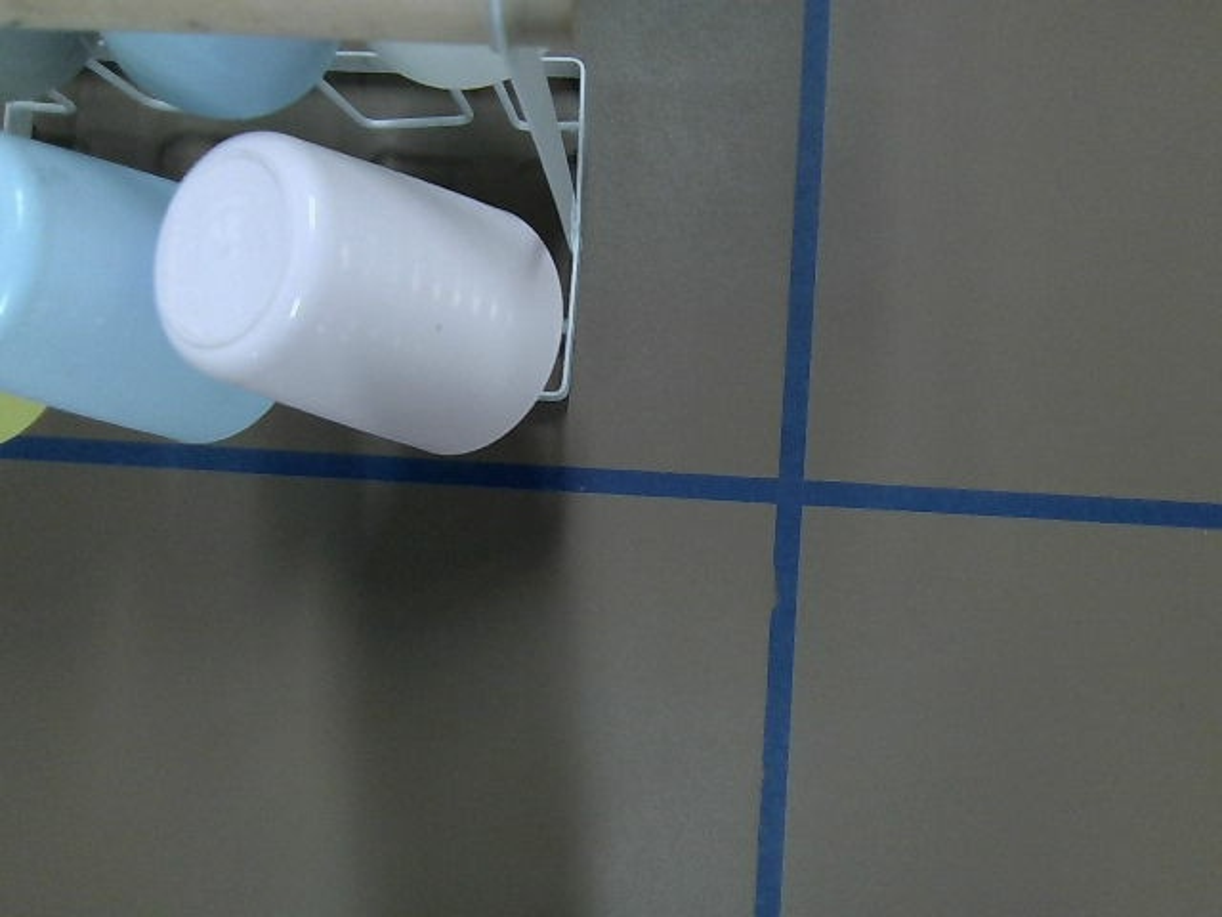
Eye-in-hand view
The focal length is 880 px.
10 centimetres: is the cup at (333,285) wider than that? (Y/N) N
